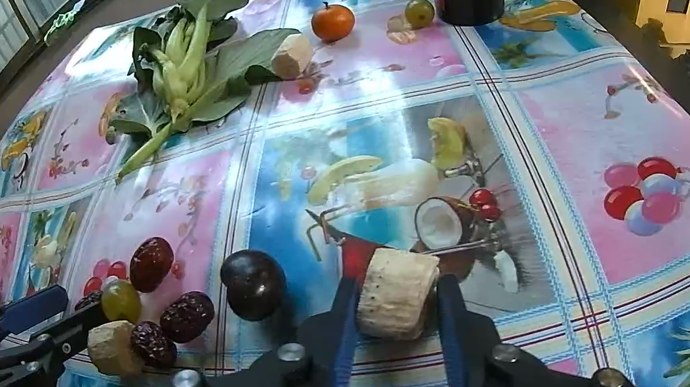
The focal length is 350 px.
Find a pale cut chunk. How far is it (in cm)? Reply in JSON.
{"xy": [401, 278], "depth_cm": 10.9}
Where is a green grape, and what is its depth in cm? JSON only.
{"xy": [119, 296], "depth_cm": 12.2}
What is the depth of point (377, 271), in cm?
11.2
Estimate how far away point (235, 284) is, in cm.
11.5
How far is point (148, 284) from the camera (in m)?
0.132
